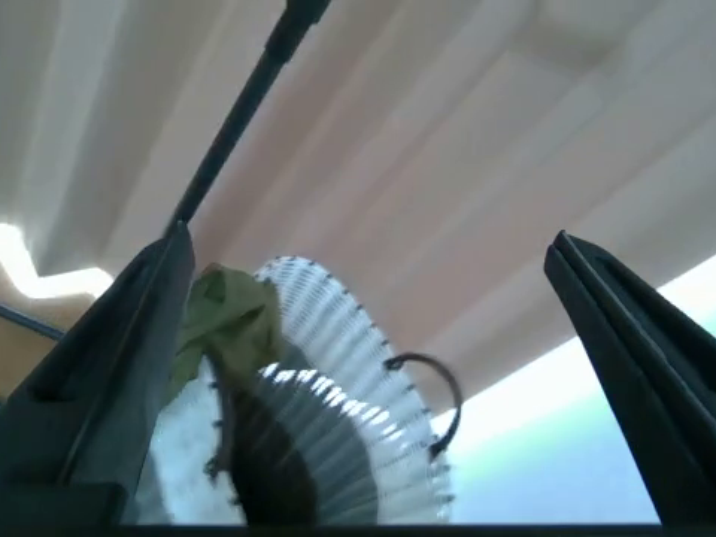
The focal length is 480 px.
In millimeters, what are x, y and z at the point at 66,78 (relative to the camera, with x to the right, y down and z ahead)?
(-420, -274, 675)

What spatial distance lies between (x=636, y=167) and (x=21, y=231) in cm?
110.9

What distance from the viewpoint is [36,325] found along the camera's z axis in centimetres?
82.4

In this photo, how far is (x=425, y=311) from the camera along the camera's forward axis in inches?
45.75

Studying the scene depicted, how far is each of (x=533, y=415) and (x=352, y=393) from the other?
50.4 centimetres

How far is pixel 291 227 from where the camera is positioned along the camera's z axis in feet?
3.02

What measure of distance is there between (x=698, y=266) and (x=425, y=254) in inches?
19.59

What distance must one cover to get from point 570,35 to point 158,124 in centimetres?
61.1

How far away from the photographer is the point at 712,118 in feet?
2.54

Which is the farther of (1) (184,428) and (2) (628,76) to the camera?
(2) (628,76)

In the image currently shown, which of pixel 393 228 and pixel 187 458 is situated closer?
pixel 187 458

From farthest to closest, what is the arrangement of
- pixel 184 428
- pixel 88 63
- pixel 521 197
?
pixel 521 197
pixel 88 63
pixel 184 428

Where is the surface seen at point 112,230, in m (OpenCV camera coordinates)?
(-0.468, -0.072, 0.902)

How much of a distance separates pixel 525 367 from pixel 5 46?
3.585 feet

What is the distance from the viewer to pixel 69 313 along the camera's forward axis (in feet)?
2.84

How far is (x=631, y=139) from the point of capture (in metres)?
0.81

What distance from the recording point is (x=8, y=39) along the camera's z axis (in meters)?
0.62

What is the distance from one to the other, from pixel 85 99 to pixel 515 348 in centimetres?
95.5

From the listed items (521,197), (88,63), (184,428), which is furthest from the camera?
(521,197)

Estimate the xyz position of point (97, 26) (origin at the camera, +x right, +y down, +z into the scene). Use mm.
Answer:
(-346, -322, 624)

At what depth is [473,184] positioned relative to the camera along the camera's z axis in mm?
878

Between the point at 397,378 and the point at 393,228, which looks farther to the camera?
the point at 393,228

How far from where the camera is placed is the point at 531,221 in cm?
95.3
